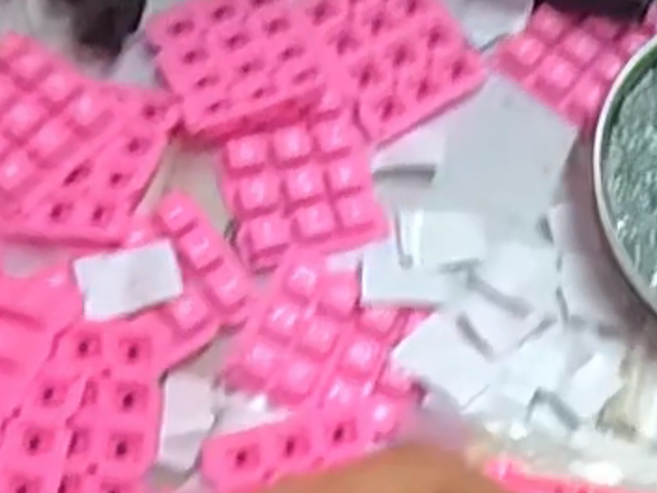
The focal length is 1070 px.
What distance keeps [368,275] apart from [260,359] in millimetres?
44

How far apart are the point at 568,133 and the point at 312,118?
91 mm

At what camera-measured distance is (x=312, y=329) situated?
1.118 feet

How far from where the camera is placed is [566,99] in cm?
37.9

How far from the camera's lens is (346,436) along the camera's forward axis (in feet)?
1.046

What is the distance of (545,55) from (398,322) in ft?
0.381

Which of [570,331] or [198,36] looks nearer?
[570,331]

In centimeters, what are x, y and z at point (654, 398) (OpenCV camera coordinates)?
(10.5, 4.9, 33.3)

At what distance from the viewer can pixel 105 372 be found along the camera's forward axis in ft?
1.043

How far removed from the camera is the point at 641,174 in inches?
14.20

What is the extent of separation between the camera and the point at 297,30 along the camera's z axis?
37.5 cm

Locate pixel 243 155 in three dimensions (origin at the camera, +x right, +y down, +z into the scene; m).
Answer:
(-0.027, -0.029, 0.357)

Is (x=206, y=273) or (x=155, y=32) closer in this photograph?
(x=206, y=273)

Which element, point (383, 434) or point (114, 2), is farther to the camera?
point (114, 2)

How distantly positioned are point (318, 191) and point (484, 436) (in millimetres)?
101

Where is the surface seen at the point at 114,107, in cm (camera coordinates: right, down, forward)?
(-6.8, -4.4, 35.7)

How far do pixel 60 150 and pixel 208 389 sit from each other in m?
0.088

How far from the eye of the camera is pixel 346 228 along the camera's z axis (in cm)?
35.5

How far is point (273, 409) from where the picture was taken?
334 millimetres

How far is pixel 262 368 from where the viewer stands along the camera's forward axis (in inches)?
13.26

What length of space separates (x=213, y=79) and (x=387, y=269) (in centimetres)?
8.5
